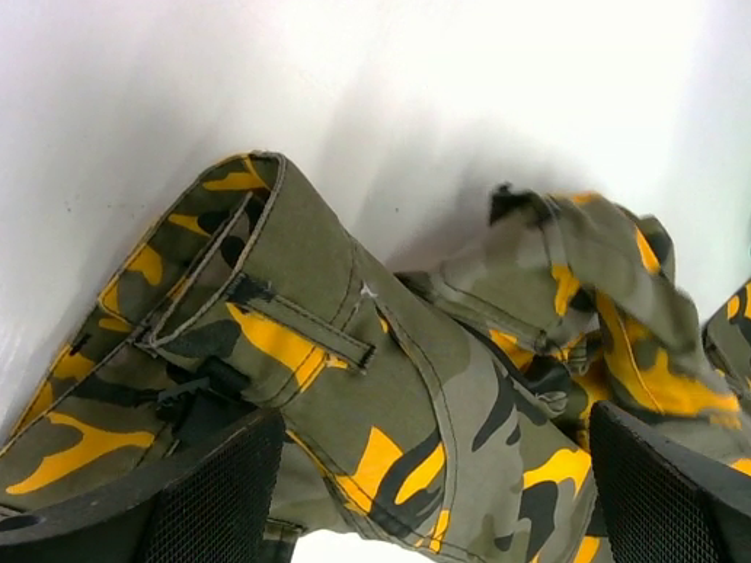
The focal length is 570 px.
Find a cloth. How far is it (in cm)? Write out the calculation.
Location: (435, 393)
Opposite edges: (0, 452), (696, 317)
Apparent size = √((696 - 0)² + (452 - 317)²) = 709 px
Real size ≈ 31.0 cm
Distance from the camera = focal length · real size / apparent size = 570 · 31.0 / 709 = 24.9 cm
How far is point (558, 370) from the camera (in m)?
0.349
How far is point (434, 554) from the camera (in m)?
0.318
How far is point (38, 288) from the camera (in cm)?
21.6
